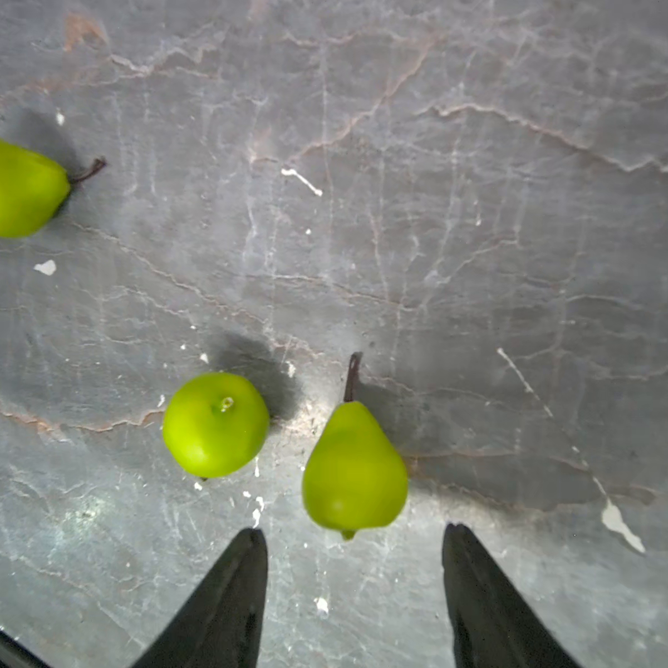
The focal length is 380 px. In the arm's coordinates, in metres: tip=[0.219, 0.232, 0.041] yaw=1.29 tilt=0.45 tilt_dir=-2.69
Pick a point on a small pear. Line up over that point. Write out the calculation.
Small pear: at (355, 481)
Where the gripper would land: (355, 531)
Gap right in the image ~ 0.000 m
Gap up in the image ~ 0.012 m
Image right, in the arm's axes = (cos(yaw), sin(yaw)) = (cos(1.29), sin(1.29)) = (0.277, 0.961)
Image up, in the arm's axes = (-sin(yaw), cos(yaw)) = (-0.961, 0.277)
Move = gap right * image right + gap up * image up = 0.000 * (0.277, 0.961) + 0.012 * (-0.961, 0.277) = (-0.012, 0.003) m
Goal = tip + move = (0.219, 0.232) + (-0.012, 0.003) = (0.207, 0.235) m
Distance to move = sqrt((-0.012)**2 + 0.003**2) = 0.012 m
Lined up to begin with (within 0.02 m)? 0.012 < 0.02, so yes
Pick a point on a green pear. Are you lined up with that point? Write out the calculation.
Green pear: at (3, 186)
Where the gripper would land: (355, 531)
Gap right in the image ~ -0.122 m
Gap up in the image ~ 0.091 m
Image right, in the arm's axes = (cos(yaw), sin(yaw)) = (cos(1.29), sin(1.29)) = (0.277, 0.961)
Image up, in the arm's axes = (-sin(yaw), cos(yaw)) = (-0.961, 0.277)
Move = gap right * image right + gap up * image up = -0.122 * (0.277, 0.961) + 0.091 * (-0.961, 0.277) = (-0.121, -0.092) m
Goal = tip + move = (0.219, 0.232) + (-0.121, -0.092) = (0.098, 0.140) m
Distance to move = sqrt((-0.121)**2 + (-0.092)**2) = 0.152 m
Lined up (within 0.02 m)? 0.152 >= 0.02, so no
